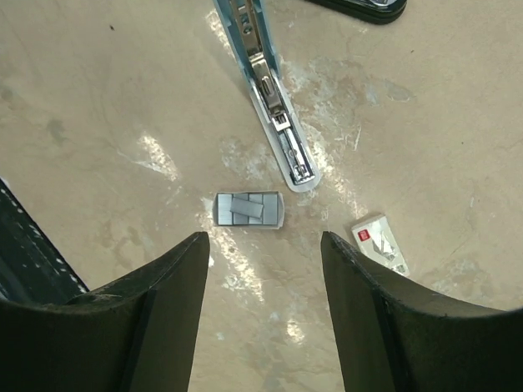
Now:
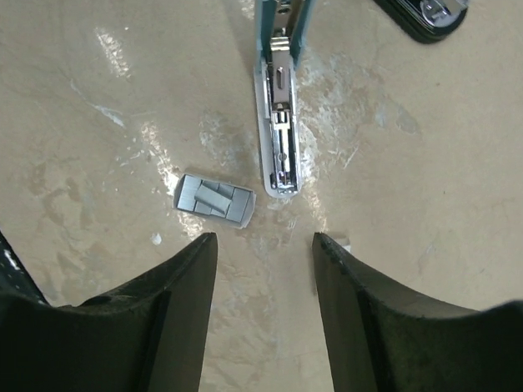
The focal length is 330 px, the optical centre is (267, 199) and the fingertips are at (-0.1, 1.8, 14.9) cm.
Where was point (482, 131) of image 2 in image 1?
[474, 76]
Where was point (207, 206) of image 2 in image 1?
[243, 216]
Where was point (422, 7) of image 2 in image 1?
out of view
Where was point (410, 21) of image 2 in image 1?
[365, 11]
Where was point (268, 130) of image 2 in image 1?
[274, 135]
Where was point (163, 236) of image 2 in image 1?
[215, 257]
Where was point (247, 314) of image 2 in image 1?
[311, 317]
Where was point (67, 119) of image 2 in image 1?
[120, 179]
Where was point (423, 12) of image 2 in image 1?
out of view
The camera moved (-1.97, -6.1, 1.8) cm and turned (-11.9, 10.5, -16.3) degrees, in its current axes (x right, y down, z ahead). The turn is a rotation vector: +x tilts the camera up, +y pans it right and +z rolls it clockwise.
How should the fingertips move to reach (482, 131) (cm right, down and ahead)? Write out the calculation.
Same point in image 1: (474, 76)
Lens distortion: small
With the camera's turn undone = (474, 76) rotated by (11.9, -10.5, 16.3) degrees = (445, 65)
Disparity in y = 65 - 131 = -66 px
Pixels from centre = 65 - 199 = -134 px
Depth = (focal length · move down - pixels from centre · move ahead) / disparity = (330 · (-6.1) - (-134) · 1.8) / (-66) = (-2013 - (-241.2)) / (-66) = -1771.8 / (-66) = 26.8 cm
Right of the camera ≈ 17.7 cm
Down from the camera ≈ -5.6 cm
Offset = (right, down, depth) - fingertips = (17.7, -5.6, 26.8) - (-0.1, 1.8, 14.9) = (17.8, -7.4, 11.9) cm
Between the fingers? no
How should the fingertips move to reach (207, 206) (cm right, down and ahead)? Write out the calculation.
Same point in image 1: (243, 216)
Lens distortion: small
With the camera's turn undone = (243, 216) rotated by (11.9, -10.5, 16.3) degrees = (187, 131)
Disparity in y = 131 - 206 = -75 px
Pixels from centre = 131 - 199 = -68 px
Depth = (focal length · move down - pixels from centre · move ahead) / disparity = (330 · (-6.1) - (-68) · 1.8) / (-75) = (-2013 - (-122.4)) / (-75) = -1890.6 / (-75) = 25.2 cm
Right of the camera = (x - centre x) · depth / focal length = (207 - 267) · 25.2 / 330 = -4.6 cm
Down from the camera = (y - centre y) · depth / focal length = (206 - 199) · 25.2 / 330 = 0.5 cm
Offset = (right, down, depth) - fingertips = (-4.6, 0.5, 25.2) - (-0.1, 1.8, 14.9) = (-4.5, -1.3, 10.3) cm
Between the fingers? no
